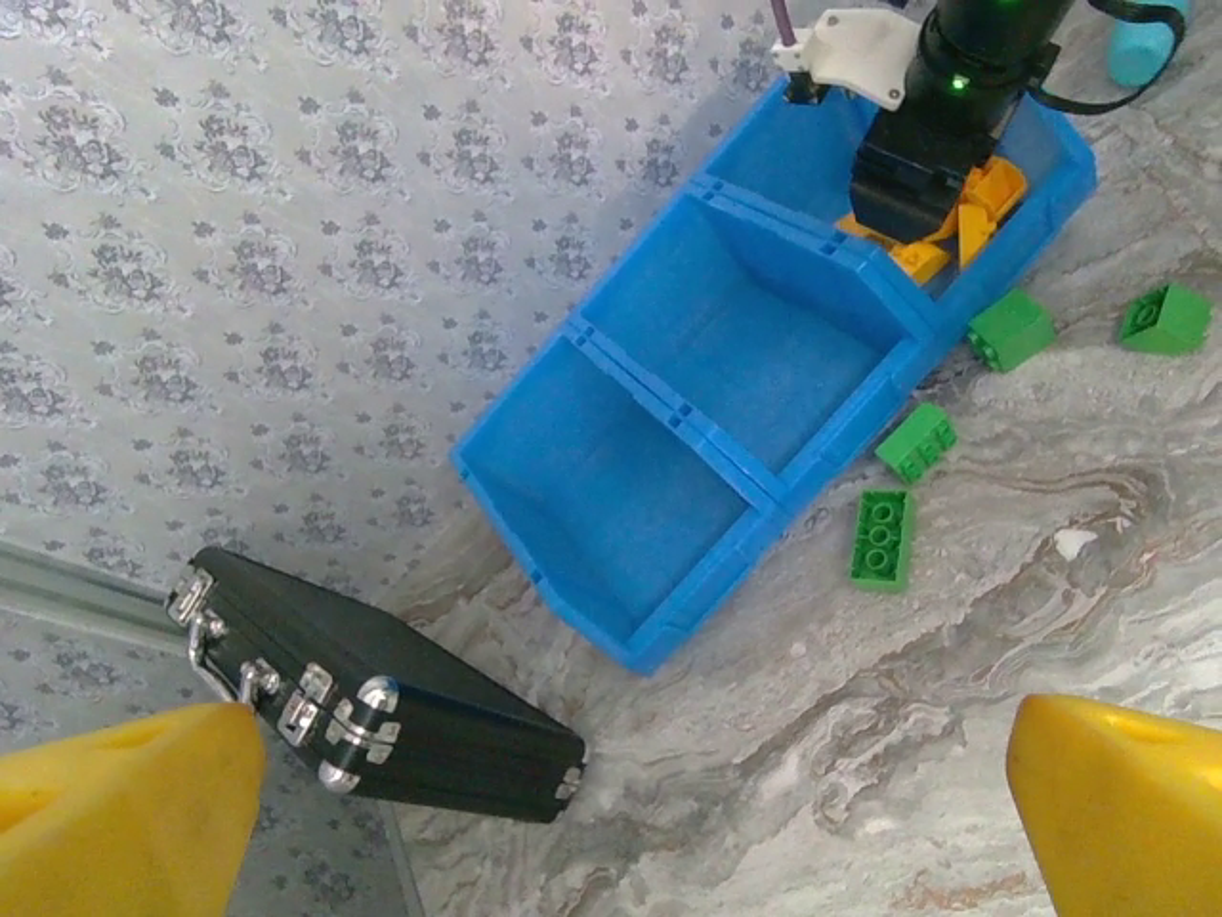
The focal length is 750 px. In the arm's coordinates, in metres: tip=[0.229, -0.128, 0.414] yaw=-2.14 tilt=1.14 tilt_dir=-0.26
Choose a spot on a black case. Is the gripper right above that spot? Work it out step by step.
Black case: at (371, 717)
Spot straight below the gripper: (1070, 912)
Error right in the image ≈ -0.286 m
Error up in the image ≈ 0.087 m
Image right, in the arm's axes = (cos(yaw), sin(yaw)) = (cos(-2.14), sin(-2.14)) = (-0.539, -0.842)
Image up, in the arm's axes = (-sin(yaw), cos(yaw)) = (0.842, -0.539)
Move = error right · image right + error up · image up = -0.286 · (-0.539, -0.842) + 0.087 · (0.842, -0.539) = (0.227, 0.194) m
Goal = tip + move = (0.229, -0.128) + (0.227, 0.194) = (0.456, 0.066) m
Length of the move = √(0.227² + 0.194²) = 0.299 m
Lined up (within 0.02 m)? 0.299 ≥ 0.02, so no
